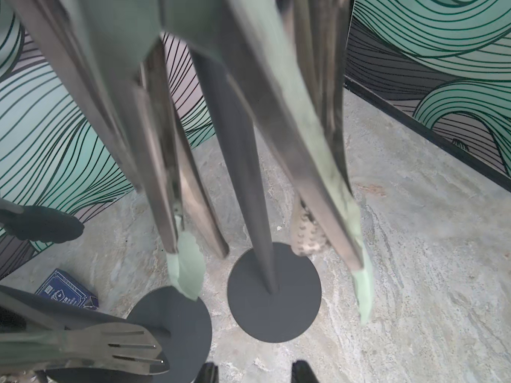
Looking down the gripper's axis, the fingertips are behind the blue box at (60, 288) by 26.0cm.
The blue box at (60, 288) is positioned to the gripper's left.
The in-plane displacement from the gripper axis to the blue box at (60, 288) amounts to 31.1cm left and 18.0cm down.
